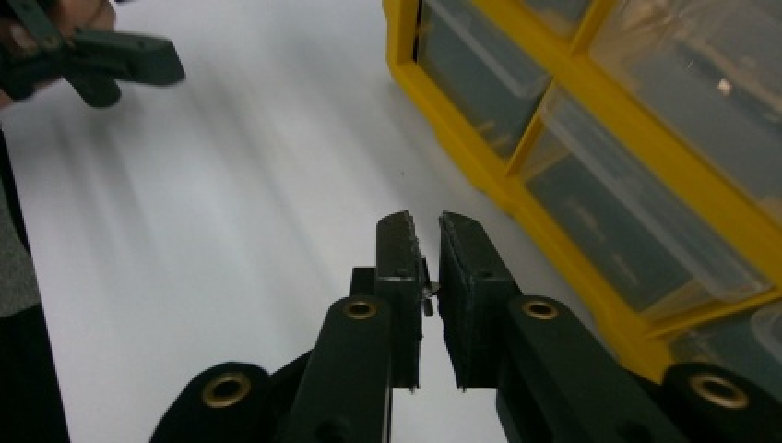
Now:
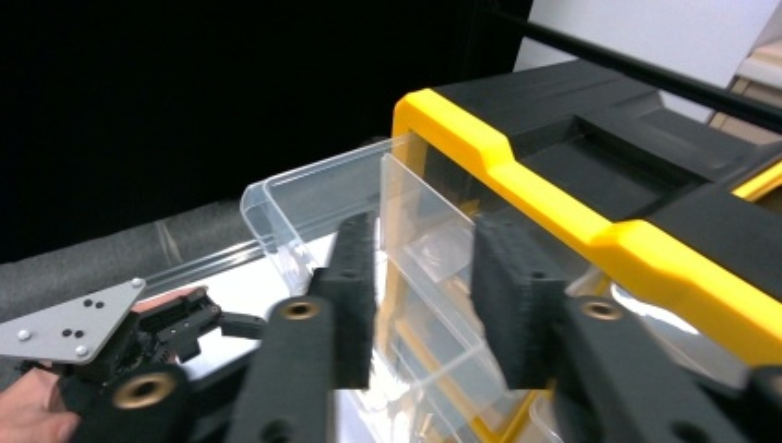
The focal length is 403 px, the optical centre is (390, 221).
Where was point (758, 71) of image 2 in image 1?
out of view
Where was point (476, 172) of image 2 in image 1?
out of view
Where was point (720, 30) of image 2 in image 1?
out of view
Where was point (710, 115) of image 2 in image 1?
out of view
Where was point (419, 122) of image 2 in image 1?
out of view
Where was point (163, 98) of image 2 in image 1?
out of view
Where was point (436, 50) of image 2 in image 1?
out of view
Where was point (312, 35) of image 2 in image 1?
out of view
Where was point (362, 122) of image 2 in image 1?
out of view
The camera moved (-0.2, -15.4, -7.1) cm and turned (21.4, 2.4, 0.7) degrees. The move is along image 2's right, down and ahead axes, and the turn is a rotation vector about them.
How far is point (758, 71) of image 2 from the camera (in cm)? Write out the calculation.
Match in image 1: out of view, so can't triangulate
Depth ≈ 97.0 cm
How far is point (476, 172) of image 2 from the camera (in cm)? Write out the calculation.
Match in image 1: out of view, so can't triangulate
Depth ≈ 18.2 cm
